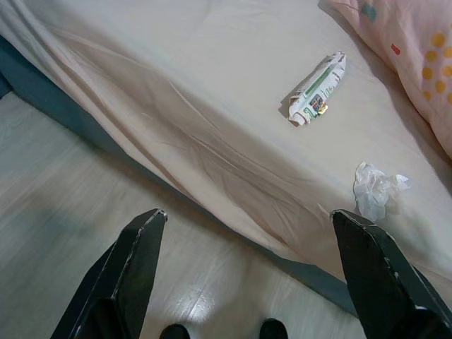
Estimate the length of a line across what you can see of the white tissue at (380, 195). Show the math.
Actual span: about 5.4 cm
Edge pixels: (354, 186), (396, 201)
Span in pixels = sqrt((396 - 354)^2 + (201 - 186)^2) = 45 px
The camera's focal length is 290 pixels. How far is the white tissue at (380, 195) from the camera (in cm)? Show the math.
Depth = focal length * actual span / span in pixels = 290 * 5.4 / 45 = 34.8 cm
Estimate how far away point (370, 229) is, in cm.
8.7
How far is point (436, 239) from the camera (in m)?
0.372
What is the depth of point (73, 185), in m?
0.699
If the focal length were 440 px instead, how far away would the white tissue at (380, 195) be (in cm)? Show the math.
Depth = focal length * actual span / span in pixels = 440 * 5.4 / 45 = 52.8 cm
